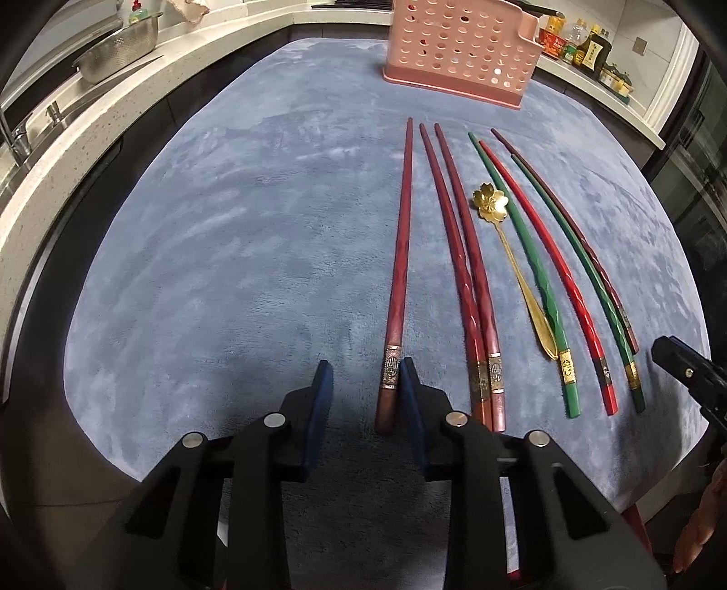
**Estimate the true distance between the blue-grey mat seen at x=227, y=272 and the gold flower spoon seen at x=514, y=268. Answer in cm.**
16.7 cm

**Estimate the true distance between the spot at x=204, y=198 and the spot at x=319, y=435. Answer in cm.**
17.0 cm

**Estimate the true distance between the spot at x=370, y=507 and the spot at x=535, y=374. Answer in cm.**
10.6 cm

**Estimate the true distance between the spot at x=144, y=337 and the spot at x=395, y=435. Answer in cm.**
14.3 cm

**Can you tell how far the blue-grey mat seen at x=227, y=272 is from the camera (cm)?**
14.0 cm

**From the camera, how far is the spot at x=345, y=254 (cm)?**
14.9 cm

